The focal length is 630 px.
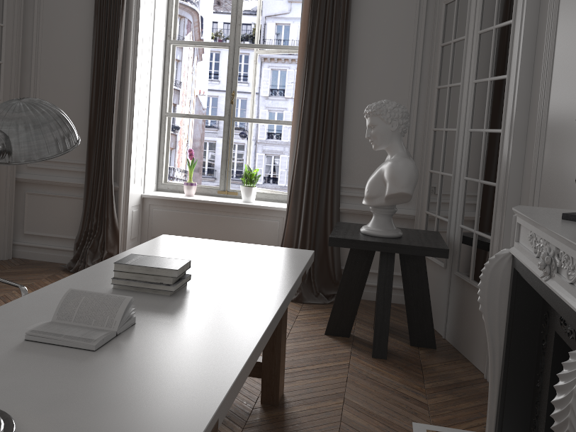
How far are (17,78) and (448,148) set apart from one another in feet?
12.9

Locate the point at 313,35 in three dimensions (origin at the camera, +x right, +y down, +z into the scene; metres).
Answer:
(0.22, -1.54, 5.25)

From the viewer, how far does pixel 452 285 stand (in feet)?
14.9

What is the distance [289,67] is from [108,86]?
386cm

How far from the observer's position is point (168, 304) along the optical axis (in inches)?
90.5

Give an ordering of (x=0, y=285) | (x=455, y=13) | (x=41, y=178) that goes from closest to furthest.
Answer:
(x=455, y=13) → (x=0, y=285) → (x=41, y=178)

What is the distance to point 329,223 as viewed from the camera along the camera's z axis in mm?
5383

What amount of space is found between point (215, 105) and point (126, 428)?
7993mm

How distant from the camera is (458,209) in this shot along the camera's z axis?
4478mm

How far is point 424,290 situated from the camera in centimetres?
435

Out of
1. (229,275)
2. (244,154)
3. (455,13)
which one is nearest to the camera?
(229,275)

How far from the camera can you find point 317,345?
425 centimetres

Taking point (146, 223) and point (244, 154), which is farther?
point (244, 154)

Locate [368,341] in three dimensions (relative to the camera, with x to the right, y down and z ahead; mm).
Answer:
(551, 864, 4426)

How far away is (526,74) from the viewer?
3632 mm

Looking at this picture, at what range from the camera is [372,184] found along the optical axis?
4169mm

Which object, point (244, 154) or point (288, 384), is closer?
point (288, 384)

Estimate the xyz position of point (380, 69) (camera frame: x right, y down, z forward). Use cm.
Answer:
(79, -125, 529)

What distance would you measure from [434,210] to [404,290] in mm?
872

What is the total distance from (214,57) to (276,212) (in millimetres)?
3909

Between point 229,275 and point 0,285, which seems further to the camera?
point 0,285

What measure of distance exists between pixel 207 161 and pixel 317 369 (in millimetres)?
5764

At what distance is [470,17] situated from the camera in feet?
14.4
